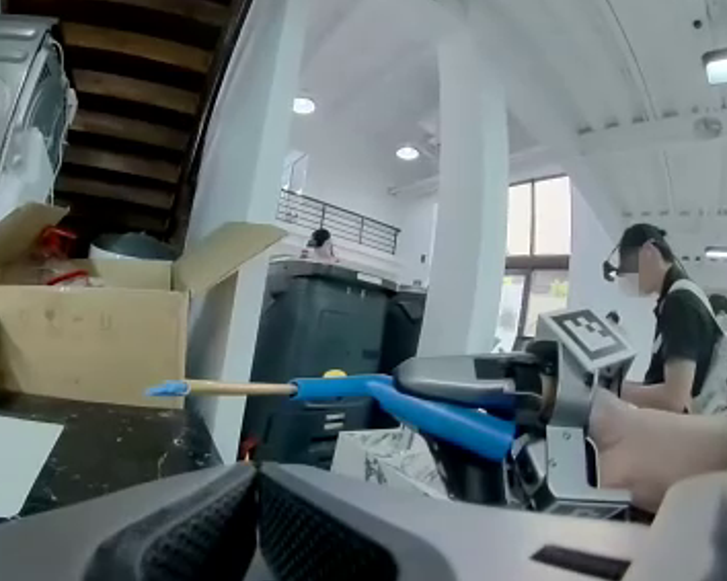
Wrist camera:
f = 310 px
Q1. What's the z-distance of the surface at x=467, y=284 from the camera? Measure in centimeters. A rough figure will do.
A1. Roughly 129 centimeters from the viewpoint.

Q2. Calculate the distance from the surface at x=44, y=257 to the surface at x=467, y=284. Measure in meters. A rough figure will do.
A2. Looks like 1.54 meters.

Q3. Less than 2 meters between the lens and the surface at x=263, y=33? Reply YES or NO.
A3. YES

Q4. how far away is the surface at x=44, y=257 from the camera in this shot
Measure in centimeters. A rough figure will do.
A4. Close to 63 centimeters.

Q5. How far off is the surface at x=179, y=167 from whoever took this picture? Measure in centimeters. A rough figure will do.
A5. That's 186 centimeters.

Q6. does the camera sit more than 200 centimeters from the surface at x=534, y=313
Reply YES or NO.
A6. YES

